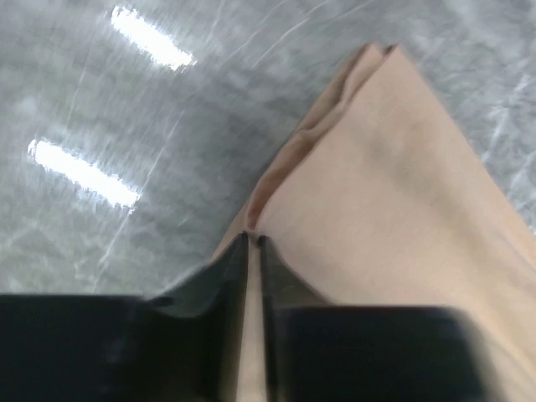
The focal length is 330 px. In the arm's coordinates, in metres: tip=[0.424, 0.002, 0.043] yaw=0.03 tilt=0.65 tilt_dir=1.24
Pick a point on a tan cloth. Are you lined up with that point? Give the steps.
Tan cloth: at (377, 201)
Going straight down, the gripper lands at: (243, 224)
Gap right in the picture: about 0.074 m
Gap up in the picture: about 0.010 m
Picture right, in the arm's axes = (cos(yaw), sin(yaw)) = (cos(0.03), sin(0.03)) = (1.000, 0.030)
Picture up, in the arm's axes = (-sin(yaw), cos(yaw)) = (-0.030, 1.000)
Move = gap right * picture right + gap up * picture up = 0.074 * (1.000, 0.030) + 0.010 * (-0.030, 1.000) = (0.074, 0.012) m
New position = tip + move = (0.424, 0.002) + (0.074, 0.012) = (0.498, 0.014) m
Length of the move = sqrt(0.074^2 + 0.012^2) = 0.075 m
Lined up (within 0.02 m)? 0.075 >= 0.02, so no
